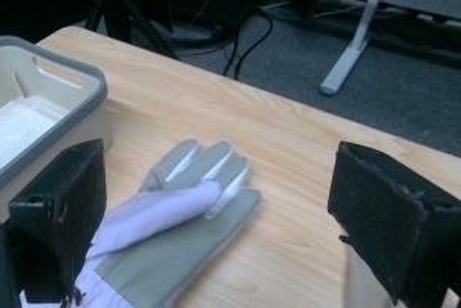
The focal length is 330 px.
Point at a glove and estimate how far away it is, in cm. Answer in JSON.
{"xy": [164, 233], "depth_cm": 29.0}
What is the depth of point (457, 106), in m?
1.327
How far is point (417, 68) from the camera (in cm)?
149.7
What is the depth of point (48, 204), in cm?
6.3
